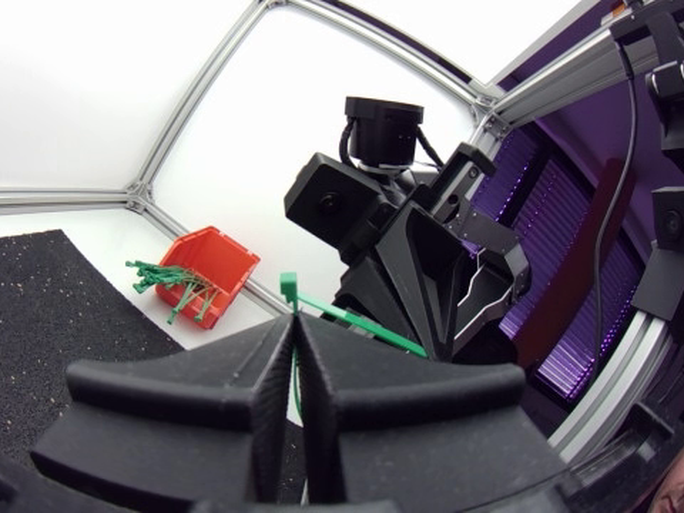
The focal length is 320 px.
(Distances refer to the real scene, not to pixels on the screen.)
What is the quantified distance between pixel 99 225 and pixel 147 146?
28.7cm

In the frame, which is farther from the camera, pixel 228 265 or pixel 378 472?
pixel 228 265

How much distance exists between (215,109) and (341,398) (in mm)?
903

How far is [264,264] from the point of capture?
0.829m

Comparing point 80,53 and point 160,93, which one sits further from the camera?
point 160,93

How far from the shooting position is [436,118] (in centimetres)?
76.6

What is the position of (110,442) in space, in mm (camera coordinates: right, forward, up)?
(-30, 30, -27)

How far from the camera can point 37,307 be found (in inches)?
11.01

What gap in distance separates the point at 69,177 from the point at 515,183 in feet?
9.532

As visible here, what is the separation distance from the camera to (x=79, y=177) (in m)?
0.544

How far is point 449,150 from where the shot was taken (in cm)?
78.1

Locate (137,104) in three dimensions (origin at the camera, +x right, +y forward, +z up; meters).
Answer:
(-0.475, 0.589, 0.358)

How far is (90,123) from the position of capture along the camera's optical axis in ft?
1.588

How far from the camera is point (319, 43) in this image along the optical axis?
735mm

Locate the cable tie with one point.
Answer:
[342,317]

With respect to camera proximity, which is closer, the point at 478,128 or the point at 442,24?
the point at 442,24

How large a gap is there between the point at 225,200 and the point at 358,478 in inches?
33.36

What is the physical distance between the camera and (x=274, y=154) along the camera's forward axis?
78.4 centimetres
